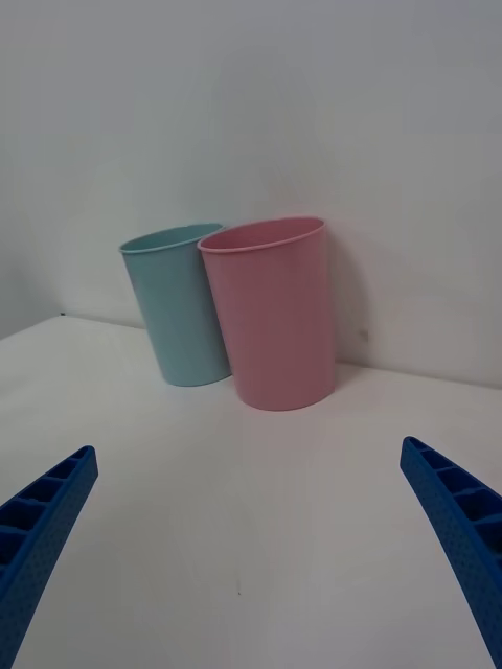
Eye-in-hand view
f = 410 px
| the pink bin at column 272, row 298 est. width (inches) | 5.6 |
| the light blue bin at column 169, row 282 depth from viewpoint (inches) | 22.7 |
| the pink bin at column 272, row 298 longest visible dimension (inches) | 10.4 |
